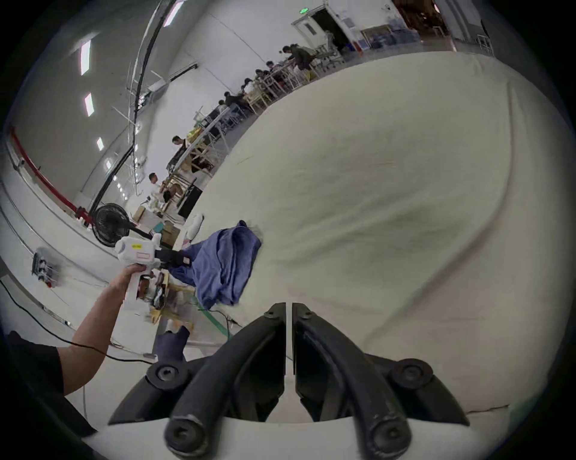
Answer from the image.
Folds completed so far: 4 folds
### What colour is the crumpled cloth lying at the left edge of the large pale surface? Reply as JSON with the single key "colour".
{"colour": "blue"}

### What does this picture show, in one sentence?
It shows a gripper's view of a big cloth-covered table in a busy indoor workspace, with a person's arm holding a white device at the left and people seated in the background.

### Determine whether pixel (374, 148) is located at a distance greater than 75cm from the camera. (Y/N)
N.

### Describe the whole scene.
A large table covered in a pale cream sheet fills much of the tilted, fisheye view, with a crumpled cloth near its left edge and black gripper fingers at the bottom. A person's arm reaches in from the left, holding a white device. In the background, several people sit along a row of tables in a white-walled room with bright ceiling lights.

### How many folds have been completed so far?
So far, 4 folds have been completed.

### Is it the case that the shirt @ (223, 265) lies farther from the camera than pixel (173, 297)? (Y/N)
N.

